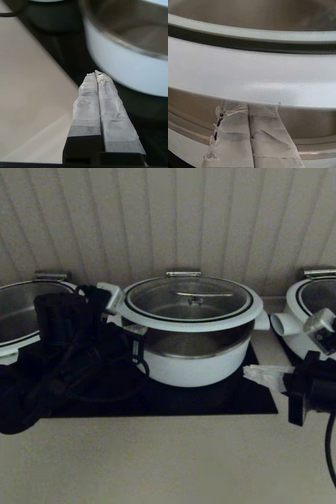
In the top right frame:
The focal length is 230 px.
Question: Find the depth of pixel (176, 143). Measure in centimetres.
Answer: 16.3 centimetres

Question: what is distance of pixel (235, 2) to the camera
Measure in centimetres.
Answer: 33.7 centimetres

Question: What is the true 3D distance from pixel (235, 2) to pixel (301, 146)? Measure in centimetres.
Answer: 25.9 centimetres

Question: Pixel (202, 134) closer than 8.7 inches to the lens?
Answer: Yes

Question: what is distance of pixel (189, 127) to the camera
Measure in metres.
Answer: 0.133 metres

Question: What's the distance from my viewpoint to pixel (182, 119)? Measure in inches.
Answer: 5.4 inches

